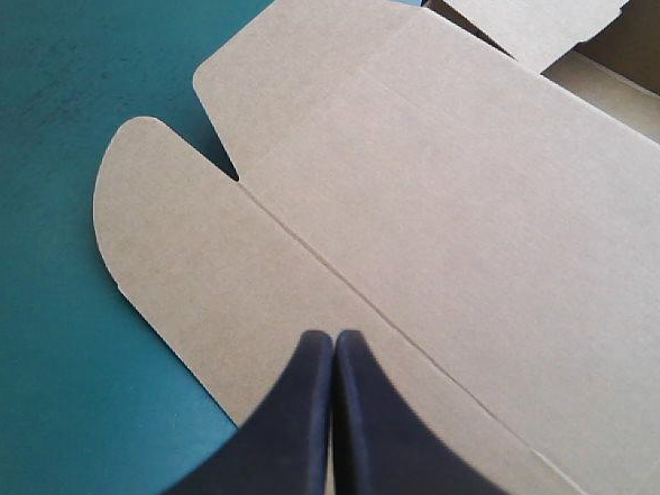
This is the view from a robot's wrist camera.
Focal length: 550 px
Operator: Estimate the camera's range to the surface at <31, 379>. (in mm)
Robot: 311
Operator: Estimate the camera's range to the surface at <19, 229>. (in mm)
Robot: 363
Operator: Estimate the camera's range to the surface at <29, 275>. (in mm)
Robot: 346
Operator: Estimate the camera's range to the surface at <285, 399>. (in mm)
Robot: 90
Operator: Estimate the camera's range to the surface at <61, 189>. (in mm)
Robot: 383
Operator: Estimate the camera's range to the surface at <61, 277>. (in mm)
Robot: 347
